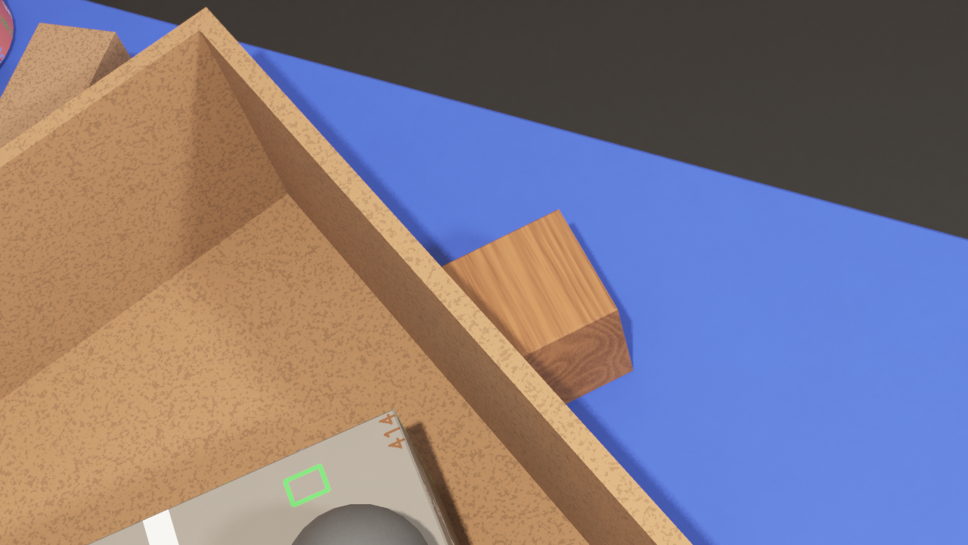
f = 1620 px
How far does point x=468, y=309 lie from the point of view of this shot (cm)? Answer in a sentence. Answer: Its depth is about 54.5 cm.
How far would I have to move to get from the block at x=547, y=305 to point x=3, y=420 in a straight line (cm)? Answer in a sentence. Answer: It's about 25.0 cm.
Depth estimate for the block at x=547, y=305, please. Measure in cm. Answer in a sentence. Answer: The block at x=547, y=305 sits about 61.8 cm away.
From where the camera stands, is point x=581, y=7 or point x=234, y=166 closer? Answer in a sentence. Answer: Point x=234, y=166 is in front.
